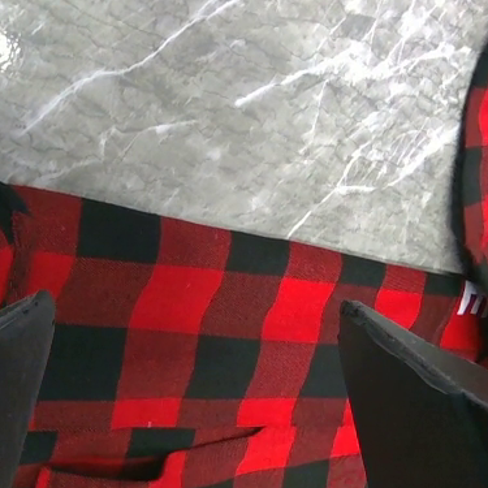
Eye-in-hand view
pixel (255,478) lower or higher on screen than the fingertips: lower
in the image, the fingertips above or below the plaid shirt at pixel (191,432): above
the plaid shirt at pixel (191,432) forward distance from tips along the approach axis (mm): 21
